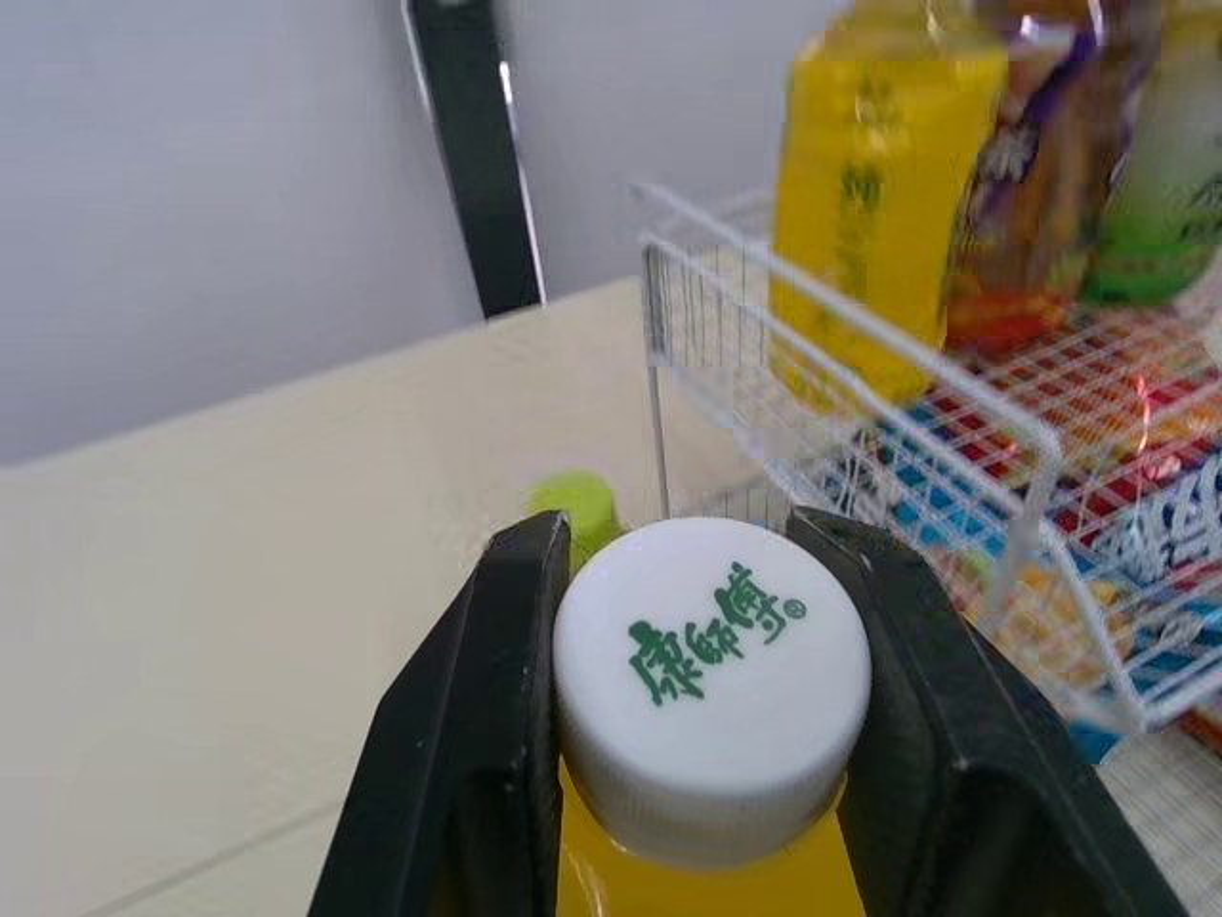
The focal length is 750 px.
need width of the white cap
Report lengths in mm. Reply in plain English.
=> Around 29 millimetres, I'd say.
